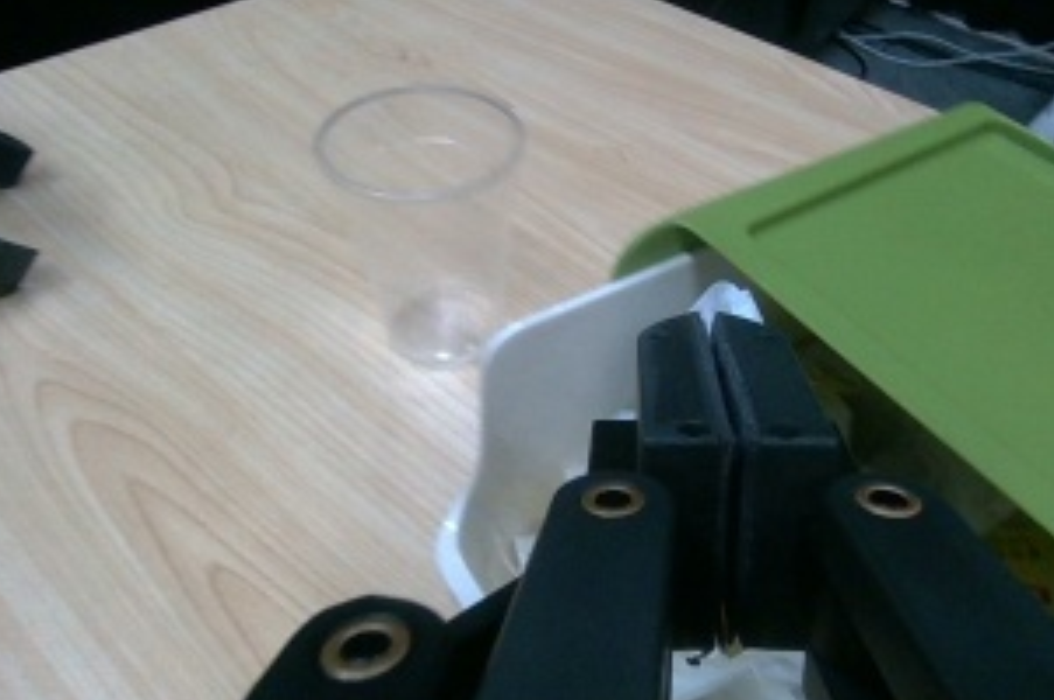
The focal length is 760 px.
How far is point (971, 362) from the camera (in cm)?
16.2
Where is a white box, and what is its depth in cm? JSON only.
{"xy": [565, 362], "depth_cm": 18.6}
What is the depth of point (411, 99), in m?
0.283
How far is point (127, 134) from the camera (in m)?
0.408
